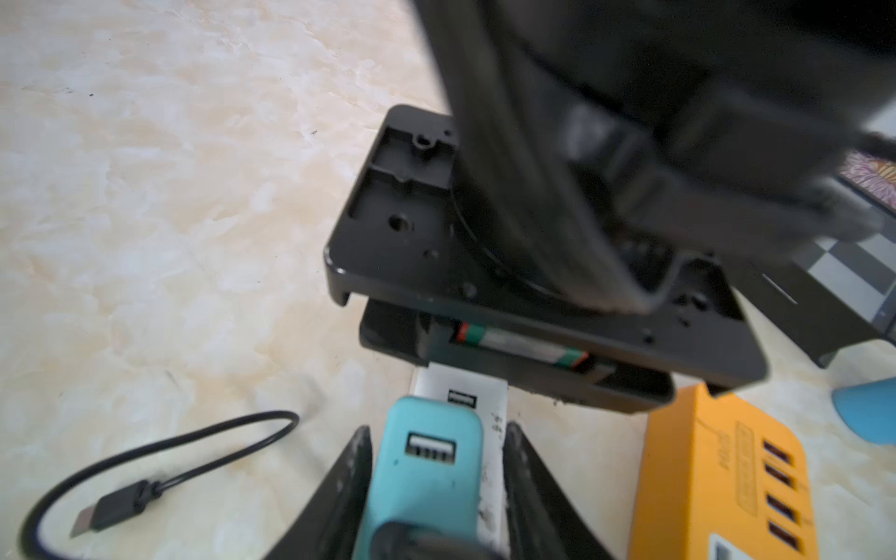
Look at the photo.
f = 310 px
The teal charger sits 25 millimetres from the gripper's fingertips.
